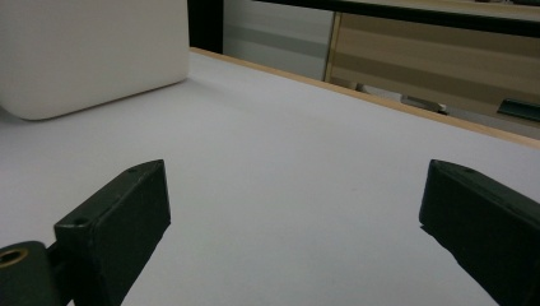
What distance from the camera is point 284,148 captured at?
11.90 inches

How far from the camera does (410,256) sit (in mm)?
191

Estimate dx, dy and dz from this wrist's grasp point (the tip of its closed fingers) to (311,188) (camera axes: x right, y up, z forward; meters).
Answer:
(0.029, -0.025, 0.136)

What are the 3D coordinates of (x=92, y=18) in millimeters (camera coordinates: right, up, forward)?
(-197, 149, 305)

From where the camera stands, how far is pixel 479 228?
0.072 metres

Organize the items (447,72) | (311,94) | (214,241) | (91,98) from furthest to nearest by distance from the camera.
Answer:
(447,72) > (311,94) > (91,98) > (214,241)

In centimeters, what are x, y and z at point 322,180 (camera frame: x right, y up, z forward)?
(5.0, -2.6, 25.9)

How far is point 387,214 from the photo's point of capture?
0.225 meters

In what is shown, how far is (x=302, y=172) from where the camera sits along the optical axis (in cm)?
26.7

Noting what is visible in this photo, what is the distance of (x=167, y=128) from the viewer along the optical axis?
323 mm

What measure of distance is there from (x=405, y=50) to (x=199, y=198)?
1.373 m

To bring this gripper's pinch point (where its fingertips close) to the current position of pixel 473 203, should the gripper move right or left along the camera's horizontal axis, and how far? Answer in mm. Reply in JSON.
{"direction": "right", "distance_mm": 46}

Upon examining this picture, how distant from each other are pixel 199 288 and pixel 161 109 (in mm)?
266

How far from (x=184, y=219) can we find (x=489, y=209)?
0.185 m

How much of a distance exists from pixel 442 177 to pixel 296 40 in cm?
159.4

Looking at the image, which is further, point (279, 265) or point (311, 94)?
point (311, 94)

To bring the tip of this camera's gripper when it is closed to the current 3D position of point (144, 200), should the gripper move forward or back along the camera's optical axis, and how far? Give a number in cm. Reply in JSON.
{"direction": "back", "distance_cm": 3.6}

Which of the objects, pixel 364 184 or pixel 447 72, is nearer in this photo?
pixel 364 184

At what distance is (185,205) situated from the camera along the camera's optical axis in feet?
0.717

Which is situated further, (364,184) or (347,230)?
(364,184)

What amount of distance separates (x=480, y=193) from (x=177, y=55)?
0.423m

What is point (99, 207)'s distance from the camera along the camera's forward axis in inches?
2.49

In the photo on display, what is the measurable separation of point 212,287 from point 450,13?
42.78 inches

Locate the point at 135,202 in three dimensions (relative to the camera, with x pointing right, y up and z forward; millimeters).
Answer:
(-35, -13, 72)

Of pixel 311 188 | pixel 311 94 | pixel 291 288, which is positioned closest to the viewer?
pixel 291 288

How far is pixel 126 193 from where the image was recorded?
6.9cm

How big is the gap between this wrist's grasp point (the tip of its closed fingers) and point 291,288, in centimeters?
9.3
